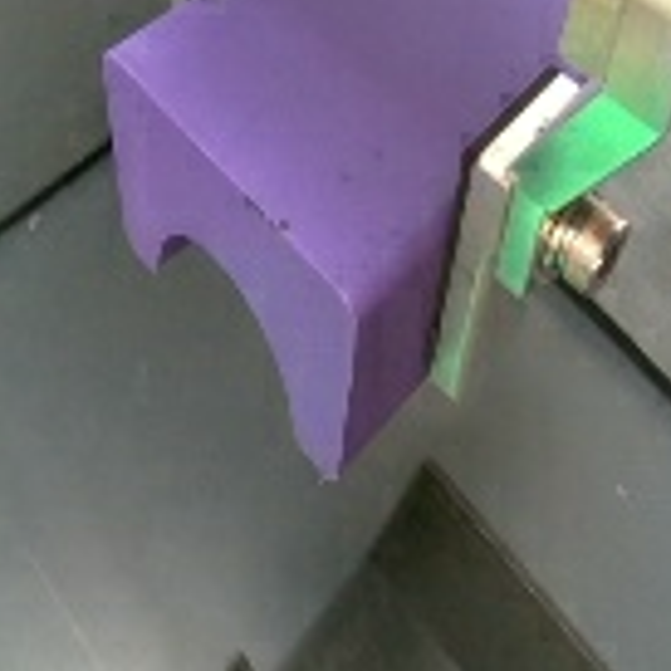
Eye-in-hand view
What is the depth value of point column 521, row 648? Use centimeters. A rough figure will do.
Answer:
Estimated at 29 cm.
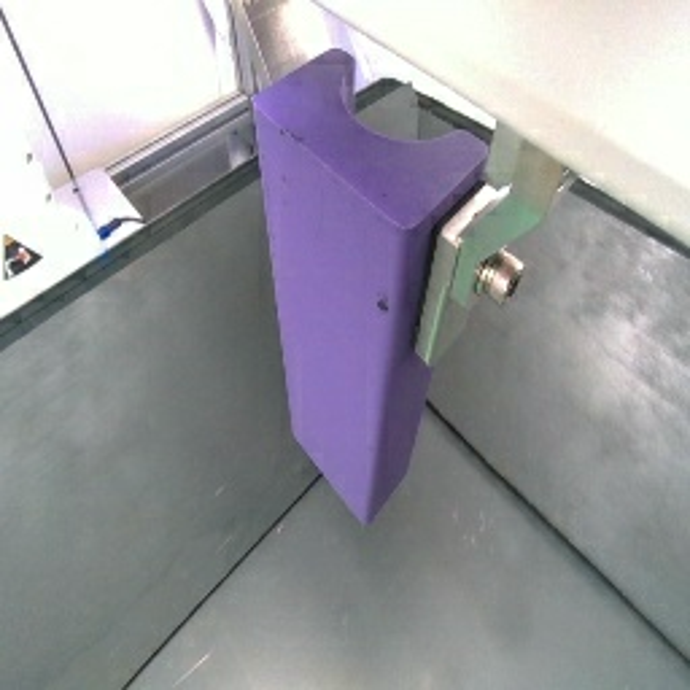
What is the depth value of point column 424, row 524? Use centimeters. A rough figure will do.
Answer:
Estimated at 39 cm.
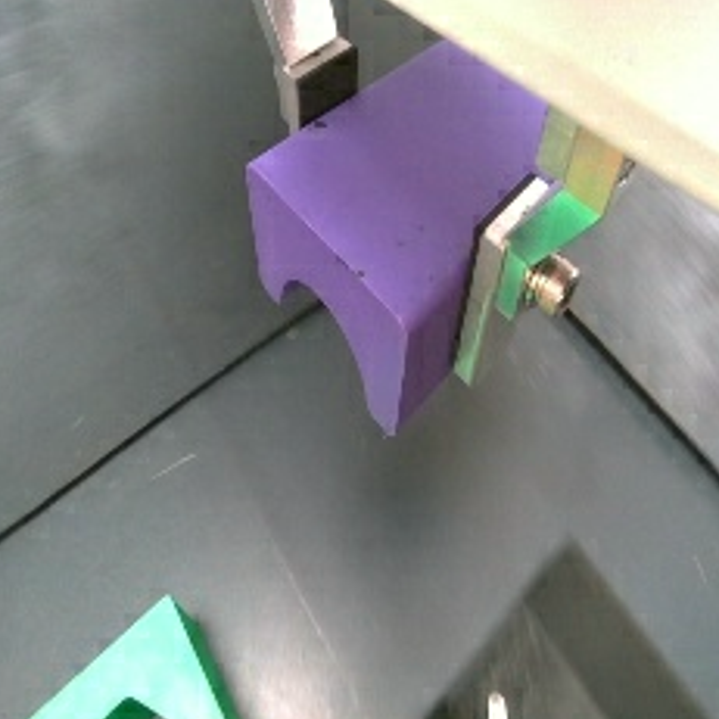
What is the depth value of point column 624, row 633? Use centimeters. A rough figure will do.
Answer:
Estimated at 25 cm.
